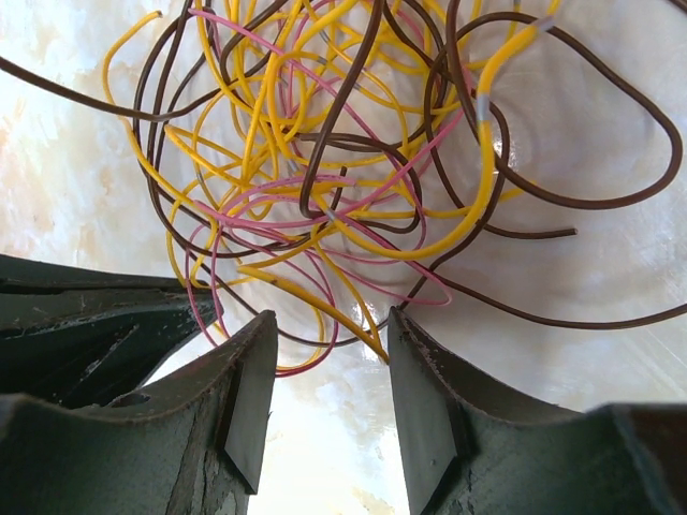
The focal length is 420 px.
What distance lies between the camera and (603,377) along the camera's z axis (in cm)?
12.1

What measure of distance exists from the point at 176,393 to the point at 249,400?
27mm

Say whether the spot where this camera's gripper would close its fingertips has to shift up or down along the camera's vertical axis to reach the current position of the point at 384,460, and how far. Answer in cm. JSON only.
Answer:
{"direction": "down", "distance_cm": 6.2}

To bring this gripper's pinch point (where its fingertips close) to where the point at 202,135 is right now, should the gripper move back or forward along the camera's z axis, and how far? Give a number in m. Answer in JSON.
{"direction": "forward", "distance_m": 0.030}

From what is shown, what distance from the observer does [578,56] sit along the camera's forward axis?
0.105 metres

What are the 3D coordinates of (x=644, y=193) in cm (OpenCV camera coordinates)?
(7.6, -1.7, 10.5)

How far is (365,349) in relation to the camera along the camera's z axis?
6.42 inches

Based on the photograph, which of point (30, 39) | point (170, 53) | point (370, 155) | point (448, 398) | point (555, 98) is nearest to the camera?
point (448, 398)

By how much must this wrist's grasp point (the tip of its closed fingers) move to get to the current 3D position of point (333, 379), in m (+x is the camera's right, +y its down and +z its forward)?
(-0.001, 0.029, 0.027)

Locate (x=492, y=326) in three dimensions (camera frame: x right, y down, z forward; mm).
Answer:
(48, 21, 134)

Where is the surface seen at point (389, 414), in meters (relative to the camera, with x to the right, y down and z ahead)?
(0.018, 0.061, 0.166)

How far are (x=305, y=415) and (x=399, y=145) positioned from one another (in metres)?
0.126

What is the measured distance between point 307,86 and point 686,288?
0.126 m

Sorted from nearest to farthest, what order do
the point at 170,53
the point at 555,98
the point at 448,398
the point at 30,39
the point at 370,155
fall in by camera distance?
the point at 448,398
the point at 555,98
the point at 370,155
the point at 170,53
the point at 30,39

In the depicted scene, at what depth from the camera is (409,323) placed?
127 mm

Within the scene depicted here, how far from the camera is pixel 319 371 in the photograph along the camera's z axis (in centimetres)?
17.9

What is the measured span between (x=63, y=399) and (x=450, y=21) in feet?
0.523

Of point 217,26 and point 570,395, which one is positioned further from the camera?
point 217,26

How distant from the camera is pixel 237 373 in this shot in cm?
9.0

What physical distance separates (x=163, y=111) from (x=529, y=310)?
170mm

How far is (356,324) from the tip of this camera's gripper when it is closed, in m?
0.013

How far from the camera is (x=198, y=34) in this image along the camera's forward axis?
0.544 feet

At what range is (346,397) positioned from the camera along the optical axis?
175 millimetres

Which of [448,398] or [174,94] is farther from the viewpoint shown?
[174,94]

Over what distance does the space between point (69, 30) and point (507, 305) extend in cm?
24.0

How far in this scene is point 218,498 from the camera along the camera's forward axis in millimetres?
76

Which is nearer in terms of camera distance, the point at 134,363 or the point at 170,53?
the point at 134,363
